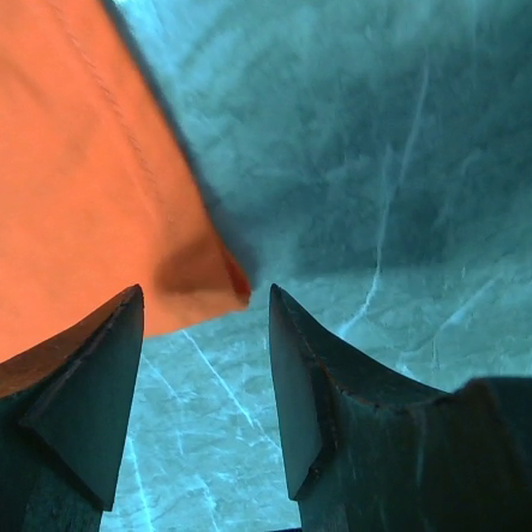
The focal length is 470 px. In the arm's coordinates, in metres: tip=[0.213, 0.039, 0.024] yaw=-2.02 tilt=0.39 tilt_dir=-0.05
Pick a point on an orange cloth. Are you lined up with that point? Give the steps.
Orange cloth: at (10, 180)
Spot straight below the gripper: (213, 273)
Offset right in the image: about -0.067 m
Offset up in the image: about 0.031 m
Image right, in the arm's axes = (cos(yaw), sin(yaw)) = (cos(-2.02), sin(-2.02)) = (-0.434, -0.901)
Image up, in the arm's axes = (-sin(yaw), cos(yaw)) = (0.901, -0.434)
Move = offset right * image right + offset up * image up = -0.067 * (-0.434, -0.901) + 0.031 * (0.901, -0.434) = (0.057, 0.047) m
Target = tip + move = (0.213, 0.039) + (0.057, 0.047) = (0.270, 0.086) m
Distance to move = sqrt(0.057^2 + 0.047^2) = 0.074 m
Lined up (within 0.02 m)? 0.074 >= 0.02, so no
